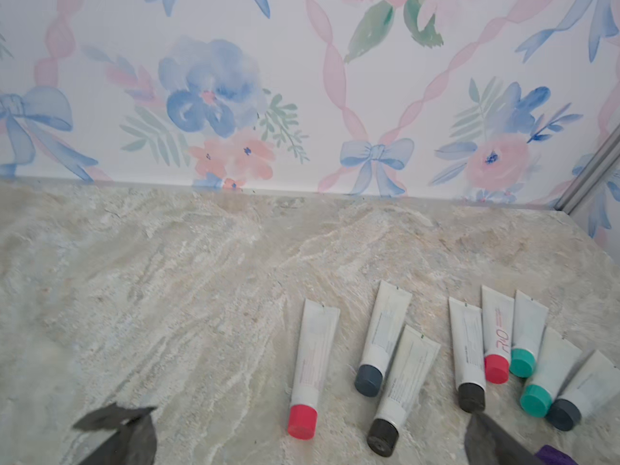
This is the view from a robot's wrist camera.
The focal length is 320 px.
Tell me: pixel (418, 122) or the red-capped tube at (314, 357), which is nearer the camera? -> the red-capped tube at (314, 357)
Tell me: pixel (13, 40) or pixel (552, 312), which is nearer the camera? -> pixel (13, 40)
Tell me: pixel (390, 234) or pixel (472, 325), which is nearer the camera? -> pixel (472, 325)
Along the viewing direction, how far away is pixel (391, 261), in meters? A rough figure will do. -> 0.49 metres
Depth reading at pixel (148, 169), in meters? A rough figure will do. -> 0.52 metres
